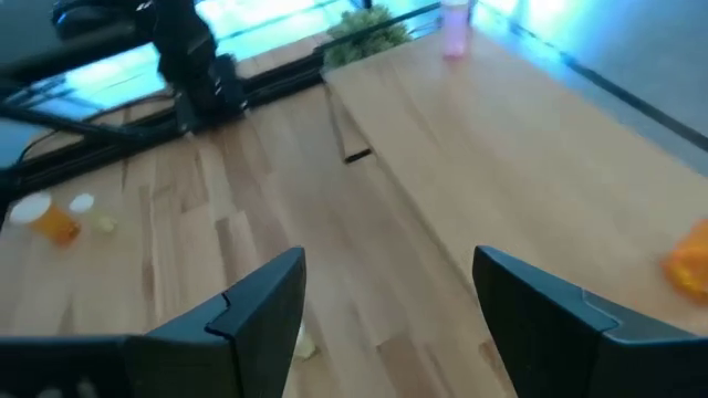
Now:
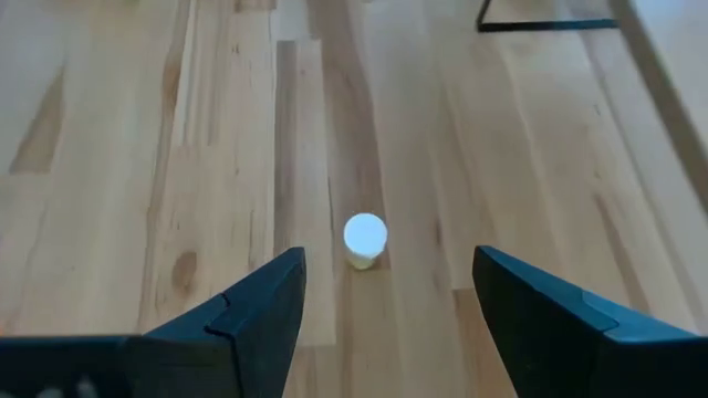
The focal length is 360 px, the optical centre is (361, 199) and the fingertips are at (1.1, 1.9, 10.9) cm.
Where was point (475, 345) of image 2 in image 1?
[402, 381]
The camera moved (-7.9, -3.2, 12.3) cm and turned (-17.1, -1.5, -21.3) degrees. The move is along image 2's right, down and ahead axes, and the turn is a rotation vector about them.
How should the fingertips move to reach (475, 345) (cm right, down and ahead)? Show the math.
In image 1: (402, 381)
Lens distortion: small
With the camera's turn undone = (402, 381) rotated by (17.1, 1.5, 21.3) degrees = (363, 267)
Shift in x = 363 - 475 = -112 px
Pixels from centre = 363 - 361 = 2 px
Depth = (focal length * move right - pixels from centre * move ahead) / shift = (360 * (-7.9) - 2 * 12.3) / (-112) = (-2844 - 24.6) / (-112) = -2868.6 / (-112) = 25.6 cm
Right of the camera = (x - centre x) * depth / focal length = (475 - 361) * 25.6 / 360 = 8.1 cm
Down from the camera = (y - centre y) * depth / focal length = (345 - 199) * 25.6 / 360 = 10.4 cm
From the fingertips = (right, down, depth) - fingertips = (8.1, 10.4, 25.6) - (1.1, 1.9, 10.9) = (7.0, 8.5, 14.7) cm
Is that point where the fingertips would close? no
